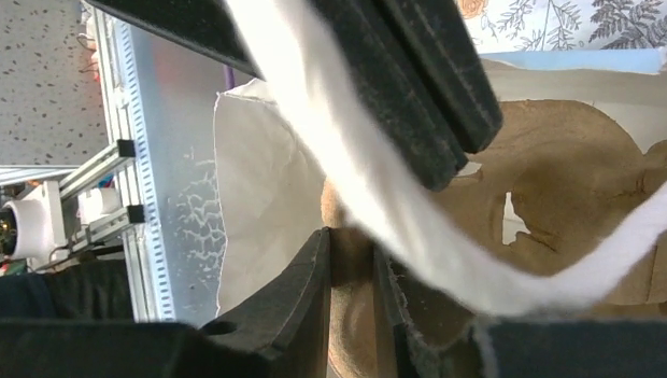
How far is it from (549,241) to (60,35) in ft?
7.502

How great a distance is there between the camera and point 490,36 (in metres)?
0.383

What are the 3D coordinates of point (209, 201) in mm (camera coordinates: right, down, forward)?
(-167, 17, 638)

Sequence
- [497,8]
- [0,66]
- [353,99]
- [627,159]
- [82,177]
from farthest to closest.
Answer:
[0,66]
[82,177]
[497,8]
[627,159]
[353,99]

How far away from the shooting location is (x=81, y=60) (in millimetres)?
2009

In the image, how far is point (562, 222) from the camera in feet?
0.477

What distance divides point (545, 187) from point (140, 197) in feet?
2.337

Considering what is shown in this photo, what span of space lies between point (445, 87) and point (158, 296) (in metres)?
0.737

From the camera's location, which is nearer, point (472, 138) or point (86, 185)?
point (472, 138)

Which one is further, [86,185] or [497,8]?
[86,185]

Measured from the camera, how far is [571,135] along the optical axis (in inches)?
5.06

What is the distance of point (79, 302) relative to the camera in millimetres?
933

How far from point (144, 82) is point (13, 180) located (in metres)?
1.528

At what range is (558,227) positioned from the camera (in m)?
0.147

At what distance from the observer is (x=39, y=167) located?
183.4 cm

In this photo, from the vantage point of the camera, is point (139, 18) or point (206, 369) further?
point (139, 18)

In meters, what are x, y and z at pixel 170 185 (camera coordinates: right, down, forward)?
(-0.240, -0.005, 0.699)

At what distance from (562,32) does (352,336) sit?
31.5 cm

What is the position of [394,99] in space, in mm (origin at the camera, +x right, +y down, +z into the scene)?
(8, -12, 60)

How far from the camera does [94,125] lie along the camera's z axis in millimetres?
1996

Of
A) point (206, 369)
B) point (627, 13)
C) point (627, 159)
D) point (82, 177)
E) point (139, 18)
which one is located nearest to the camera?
point (206, 369)

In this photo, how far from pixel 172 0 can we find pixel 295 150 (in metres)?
0.149

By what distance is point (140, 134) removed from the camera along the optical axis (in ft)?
2.450
